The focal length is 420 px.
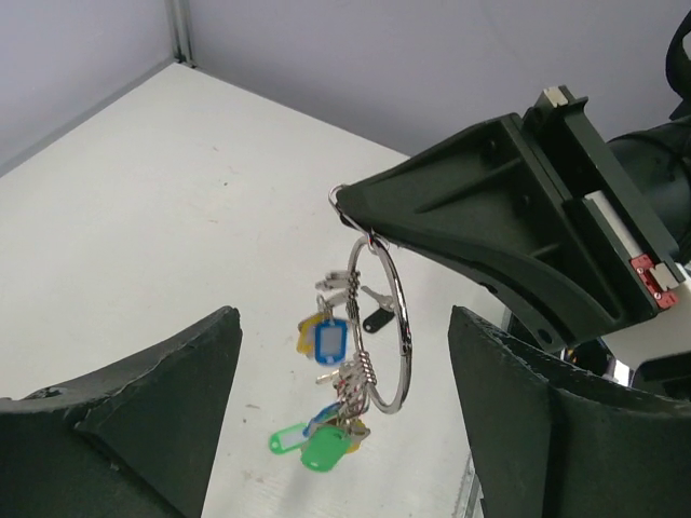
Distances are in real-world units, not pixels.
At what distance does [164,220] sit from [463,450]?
473 mm

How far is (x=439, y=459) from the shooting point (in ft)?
1.473

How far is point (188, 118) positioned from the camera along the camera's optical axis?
2.321 ft

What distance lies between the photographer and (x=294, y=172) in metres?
0.669

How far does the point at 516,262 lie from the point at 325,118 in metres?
0.711

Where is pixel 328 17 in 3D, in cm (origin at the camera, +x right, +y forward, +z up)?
(-2.8, 67.5, 39.5)

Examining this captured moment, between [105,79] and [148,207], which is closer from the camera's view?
[148,207]

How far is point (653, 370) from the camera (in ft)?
0.574

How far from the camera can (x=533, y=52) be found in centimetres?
58.8

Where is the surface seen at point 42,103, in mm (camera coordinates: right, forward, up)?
(-451, 622, 238)

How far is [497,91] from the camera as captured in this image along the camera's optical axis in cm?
64.8

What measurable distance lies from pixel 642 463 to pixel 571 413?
0.046ft

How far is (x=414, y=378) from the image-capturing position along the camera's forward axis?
0.497m

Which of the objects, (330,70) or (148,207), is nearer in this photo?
(148,207)

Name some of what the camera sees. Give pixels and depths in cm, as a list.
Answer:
- black tag [376, 321]: 53.2 cm

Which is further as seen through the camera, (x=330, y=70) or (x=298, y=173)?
(x=330, y=70)

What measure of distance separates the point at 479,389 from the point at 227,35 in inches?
33.35

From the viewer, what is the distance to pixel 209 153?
2.182 ft
